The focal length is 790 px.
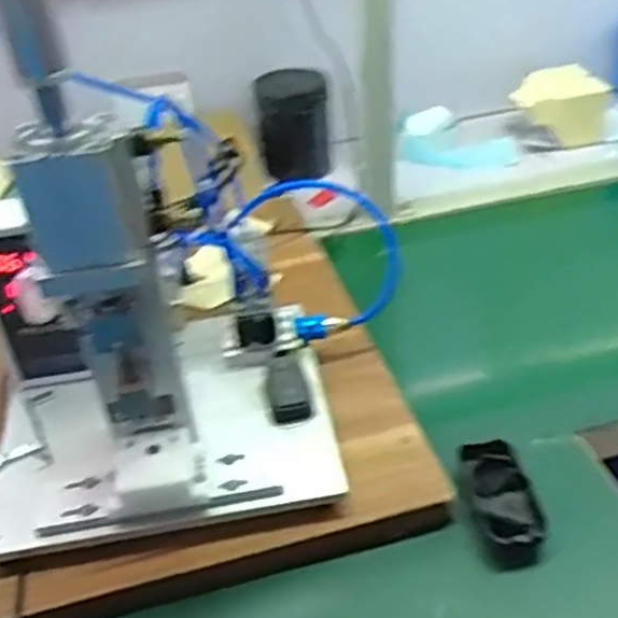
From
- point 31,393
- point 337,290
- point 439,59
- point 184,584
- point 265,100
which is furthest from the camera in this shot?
point 439,59

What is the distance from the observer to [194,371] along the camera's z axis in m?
0.767

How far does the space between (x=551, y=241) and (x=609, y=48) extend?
0.521 meters

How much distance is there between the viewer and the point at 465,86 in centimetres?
137.7

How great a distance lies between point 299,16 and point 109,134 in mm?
908

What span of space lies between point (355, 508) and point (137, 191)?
1.045 feet

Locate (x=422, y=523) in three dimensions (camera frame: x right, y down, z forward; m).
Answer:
(0.096, 0.182, 0.660)

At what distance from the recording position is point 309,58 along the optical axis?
1381mm

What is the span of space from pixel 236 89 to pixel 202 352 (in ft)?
2.382

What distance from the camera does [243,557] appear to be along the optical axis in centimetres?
63.1

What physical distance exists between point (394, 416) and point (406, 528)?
0.122 m

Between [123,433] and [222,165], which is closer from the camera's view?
[123,433]

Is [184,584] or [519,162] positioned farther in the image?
[519,162]

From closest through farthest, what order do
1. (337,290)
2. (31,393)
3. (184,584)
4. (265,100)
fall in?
(184,584), (31,393), (337,290), (265,100)

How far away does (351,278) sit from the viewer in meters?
1.092

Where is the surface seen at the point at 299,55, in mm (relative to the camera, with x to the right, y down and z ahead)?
(-15, -436, 1370)

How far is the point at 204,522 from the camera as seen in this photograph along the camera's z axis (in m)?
0.634

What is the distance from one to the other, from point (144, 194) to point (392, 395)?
0.345m

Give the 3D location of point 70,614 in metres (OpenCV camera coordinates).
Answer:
(-0.186, 0.238, 0.608)

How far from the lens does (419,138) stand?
1.224 metres

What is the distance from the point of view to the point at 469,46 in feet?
4.375

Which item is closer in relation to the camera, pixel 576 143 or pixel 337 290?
pixel 337 290

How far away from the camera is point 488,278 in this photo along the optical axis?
1074 mm
